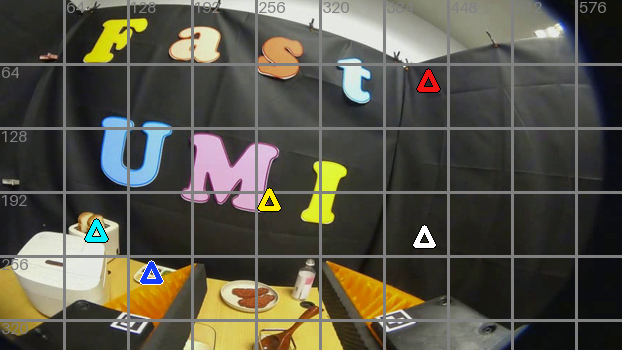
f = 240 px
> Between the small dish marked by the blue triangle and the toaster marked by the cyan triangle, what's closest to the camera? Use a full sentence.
Of the small dish marked by the blue triangle and the toaster marked by the cyan triangle, the lower depth value goes to the toaster.
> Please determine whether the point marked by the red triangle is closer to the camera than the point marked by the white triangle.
No
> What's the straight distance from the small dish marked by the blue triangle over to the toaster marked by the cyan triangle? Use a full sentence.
distance from the small dish marked by the blue triangle to the toaster marked by the cyan triangle is roughly 265 millimeters
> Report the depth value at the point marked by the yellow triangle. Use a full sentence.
Measured from the camera, the point marked by the yellow triangle is 914 millimeters away.
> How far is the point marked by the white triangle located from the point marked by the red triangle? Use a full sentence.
A string stretched from the point marked by the white triangle to the point marked by the red triangle would measure 872 millimeters.
